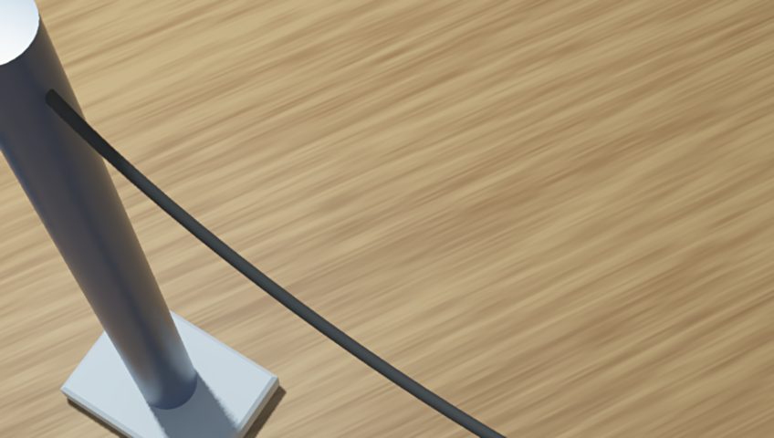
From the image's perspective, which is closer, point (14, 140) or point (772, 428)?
point (14, 140)

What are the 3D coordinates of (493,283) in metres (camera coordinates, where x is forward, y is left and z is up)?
(0.662, -0.053, -0.032)

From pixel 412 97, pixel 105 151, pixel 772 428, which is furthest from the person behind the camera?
pixel 412 97

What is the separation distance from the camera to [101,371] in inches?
24.76

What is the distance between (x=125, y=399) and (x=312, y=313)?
0.815ft

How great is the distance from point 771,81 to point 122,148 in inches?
13.65

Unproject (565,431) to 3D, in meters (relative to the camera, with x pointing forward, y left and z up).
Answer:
(0.630, -0.085, -0.101)

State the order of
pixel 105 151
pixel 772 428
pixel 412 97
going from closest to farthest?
pixel 105 151, pixel 772 428, pixel 412 97

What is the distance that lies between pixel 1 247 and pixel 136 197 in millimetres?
72

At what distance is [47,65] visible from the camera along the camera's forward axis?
36.3cm

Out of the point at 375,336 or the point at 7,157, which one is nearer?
the point at 7,157

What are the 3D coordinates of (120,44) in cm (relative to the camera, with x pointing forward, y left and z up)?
(72.4, 14.6, 9.5)

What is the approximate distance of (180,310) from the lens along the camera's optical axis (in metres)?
0.658

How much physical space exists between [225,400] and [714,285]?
9.72 inches

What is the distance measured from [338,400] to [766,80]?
11.31 inches

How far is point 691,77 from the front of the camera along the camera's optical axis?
0.712 meters

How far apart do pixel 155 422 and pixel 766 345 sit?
0.971 ft

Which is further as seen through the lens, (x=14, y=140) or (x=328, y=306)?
(x=328, y=306)

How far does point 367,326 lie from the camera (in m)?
0.653

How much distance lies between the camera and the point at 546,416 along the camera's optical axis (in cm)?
63.3

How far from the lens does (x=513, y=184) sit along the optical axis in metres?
0.685

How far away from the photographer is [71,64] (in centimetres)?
71.9

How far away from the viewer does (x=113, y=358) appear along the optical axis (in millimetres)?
632
